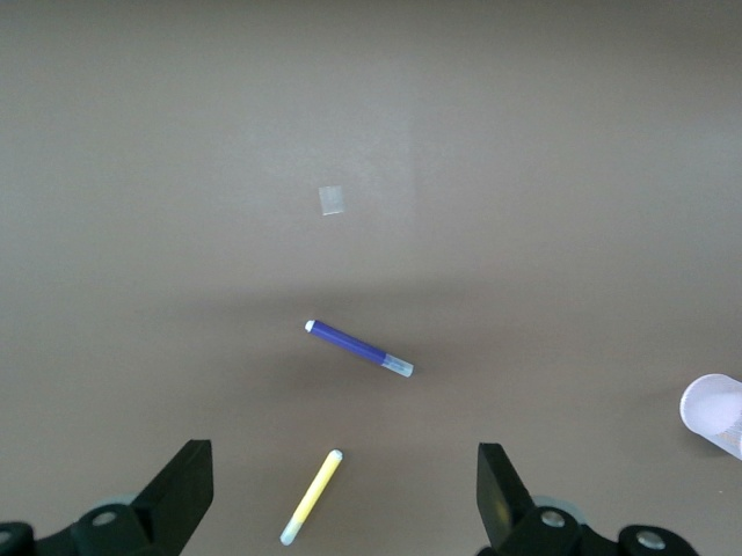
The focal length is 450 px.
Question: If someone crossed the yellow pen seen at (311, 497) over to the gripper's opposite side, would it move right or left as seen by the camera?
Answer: right

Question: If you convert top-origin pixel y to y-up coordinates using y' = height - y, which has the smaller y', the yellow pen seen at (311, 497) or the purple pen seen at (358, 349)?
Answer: the yellow pen

